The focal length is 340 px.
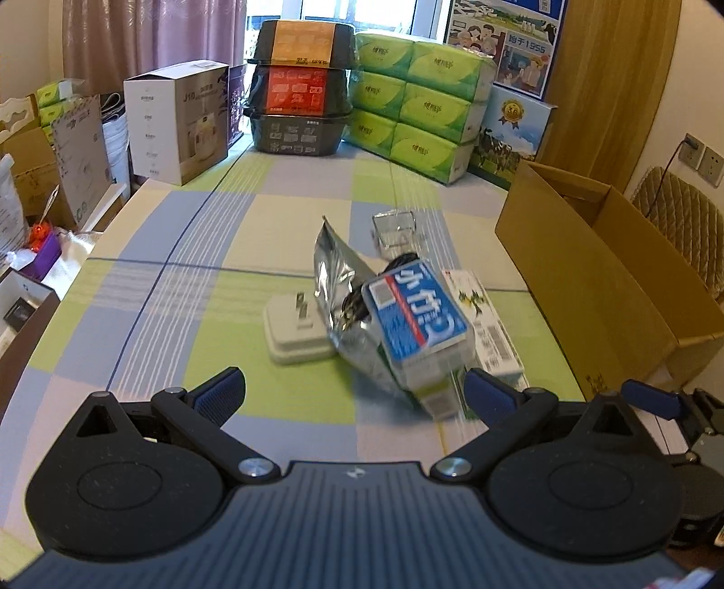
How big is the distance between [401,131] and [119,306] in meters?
0.545

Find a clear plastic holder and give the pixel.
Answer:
(396, 229)

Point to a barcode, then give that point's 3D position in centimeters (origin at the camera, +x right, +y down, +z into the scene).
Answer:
[487, 326], at (11.1, 3.3, 27.1)

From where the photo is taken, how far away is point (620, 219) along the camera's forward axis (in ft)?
1.401

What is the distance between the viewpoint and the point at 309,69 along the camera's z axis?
1.606 ft

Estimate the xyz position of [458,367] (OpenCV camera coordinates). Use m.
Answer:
(0.067, 0.052, 0.210)

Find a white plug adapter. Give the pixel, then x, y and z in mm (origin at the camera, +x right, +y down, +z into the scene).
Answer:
(294, 326), at (-52, 32, 281)

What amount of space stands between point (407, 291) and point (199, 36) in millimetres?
1534

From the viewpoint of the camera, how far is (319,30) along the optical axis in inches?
17.59

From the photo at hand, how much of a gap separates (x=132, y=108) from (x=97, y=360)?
0.408 m

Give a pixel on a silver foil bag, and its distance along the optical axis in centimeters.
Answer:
(337, 276), 30.3 centimeters

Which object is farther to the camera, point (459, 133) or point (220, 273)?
point (459, 133)

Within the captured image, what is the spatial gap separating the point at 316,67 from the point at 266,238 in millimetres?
330

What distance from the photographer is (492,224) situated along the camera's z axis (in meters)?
0.519

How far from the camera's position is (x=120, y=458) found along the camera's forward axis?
0.170 ft

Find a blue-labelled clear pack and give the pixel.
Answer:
[414, 317]

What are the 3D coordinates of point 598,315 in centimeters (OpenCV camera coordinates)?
(24.5, 2.7, 27.7)

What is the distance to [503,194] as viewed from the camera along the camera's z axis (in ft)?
2.021

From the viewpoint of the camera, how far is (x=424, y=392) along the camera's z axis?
8.94 inches

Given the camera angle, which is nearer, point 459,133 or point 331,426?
point 331,426

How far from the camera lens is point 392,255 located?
400mm

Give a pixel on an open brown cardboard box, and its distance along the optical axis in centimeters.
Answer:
(588, 281), 29.4 centimeters
